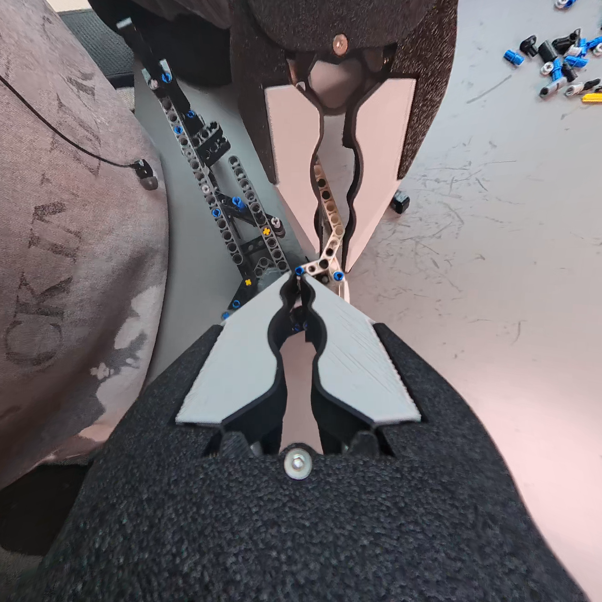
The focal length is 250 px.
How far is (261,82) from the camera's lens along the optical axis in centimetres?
11.1

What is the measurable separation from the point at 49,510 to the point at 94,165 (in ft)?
1.228

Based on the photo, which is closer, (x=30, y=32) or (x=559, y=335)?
(x=30, y=32)

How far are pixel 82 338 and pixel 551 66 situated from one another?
0.419 metres

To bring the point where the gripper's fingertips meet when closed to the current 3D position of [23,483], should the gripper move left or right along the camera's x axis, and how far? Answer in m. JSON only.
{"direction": "left", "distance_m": 0.322}

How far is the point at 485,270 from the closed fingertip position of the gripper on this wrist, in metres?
0.163

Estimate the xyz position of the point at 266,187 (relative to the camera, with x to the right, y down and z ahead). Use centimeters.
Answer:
(-3.0, -10.0, 22.3)

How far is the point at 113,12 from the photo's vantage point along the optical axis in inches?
8.67

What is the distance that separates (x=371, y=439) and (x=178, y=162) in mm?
263

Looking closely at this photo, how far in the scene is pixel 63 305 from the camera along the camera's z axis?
0.157 metres

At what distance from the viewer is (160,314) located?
0.215 metres

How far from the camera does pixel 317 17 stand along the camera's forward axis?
0.096 meters

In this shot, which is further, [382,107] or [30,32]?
[30,32]

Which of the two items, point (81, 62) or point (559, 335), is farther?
point (559, 335)

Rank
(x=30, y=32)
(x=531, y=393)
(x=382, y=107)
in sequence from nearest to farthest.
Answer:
(x=382, y=107) < (x=30, y=32) < (x=531, y=393)

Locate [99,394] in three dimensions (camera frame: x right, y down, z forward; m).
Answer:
(-0.154, 0.072, 0.193)

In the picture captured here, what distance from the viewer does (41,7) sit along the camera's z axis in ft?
0.514

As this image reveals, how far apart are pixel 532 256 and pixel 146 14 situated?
38.1 centimetres

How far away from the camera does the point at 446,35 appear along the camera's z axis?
10.0 centimetres

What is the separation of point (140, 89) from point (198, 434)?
1.017 ft

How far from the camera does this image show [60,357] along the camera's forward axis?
0.532 ft

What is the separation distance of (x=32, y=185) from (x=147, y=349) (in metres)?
0.127

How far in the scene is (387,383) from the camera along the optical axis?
0.073 m

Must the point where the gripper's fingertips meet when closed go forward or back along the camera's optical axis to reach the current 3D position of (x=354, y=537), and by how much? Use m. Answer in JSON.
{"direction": "back", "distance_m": 0.110}

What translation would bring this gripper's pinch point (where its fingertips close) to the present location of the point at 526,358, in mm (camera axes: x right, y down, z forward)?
(182, 61, 51)

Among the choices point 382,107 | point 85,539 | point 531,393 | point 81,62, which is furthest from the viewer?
point 531,393

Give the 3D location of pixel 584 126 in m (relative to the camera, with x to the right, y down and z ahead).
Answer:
(0.234, -0.145, 0.209)
